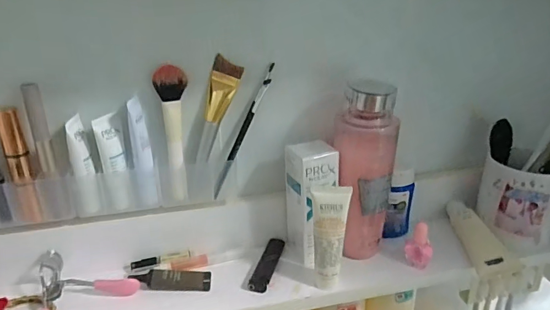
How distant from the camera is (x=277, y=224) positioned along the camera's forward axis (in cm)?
47.4

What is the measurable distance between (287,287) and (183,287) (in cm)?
10.2

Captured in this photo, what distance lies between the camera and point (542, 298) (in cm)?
79.7

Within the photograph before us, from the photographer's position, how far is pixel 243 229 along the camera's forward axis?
0.472 m

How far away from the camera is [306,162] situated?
404 mm

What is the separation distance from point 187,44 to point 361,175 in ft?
0.755

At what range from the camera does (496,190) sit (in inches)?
18.40

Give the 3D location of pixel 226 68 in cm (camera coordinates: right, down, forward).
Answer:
(-4.7, -8.4, 40.6)

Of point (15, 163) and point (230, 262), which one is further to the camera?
point (230, 262)

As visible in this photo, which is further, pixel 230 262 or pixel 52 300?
pixel 230 262

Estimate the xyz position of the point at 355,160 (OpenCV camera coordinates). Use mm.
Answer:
(79, 6, 413)

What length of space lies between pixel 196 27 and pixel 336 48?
17.7 cm

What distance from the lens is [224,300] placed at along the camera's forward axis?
15.76 inches

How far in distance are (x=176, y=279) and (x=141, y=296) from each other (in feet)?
0.122

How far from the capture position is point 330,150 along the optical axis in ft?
1.370

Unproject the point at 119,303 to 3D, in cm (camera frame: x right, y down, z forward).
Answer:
(-14.9, 14.3, 40.2)

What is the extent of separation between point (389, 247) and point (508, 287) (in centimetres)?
17.1

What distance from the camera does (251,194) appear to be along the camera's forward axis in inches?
18.13

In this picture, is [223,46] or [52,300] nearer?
[52,300]

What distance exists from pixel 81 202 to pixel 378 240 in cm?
30.7

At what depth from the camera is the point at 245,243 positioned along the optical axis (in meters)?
0.473
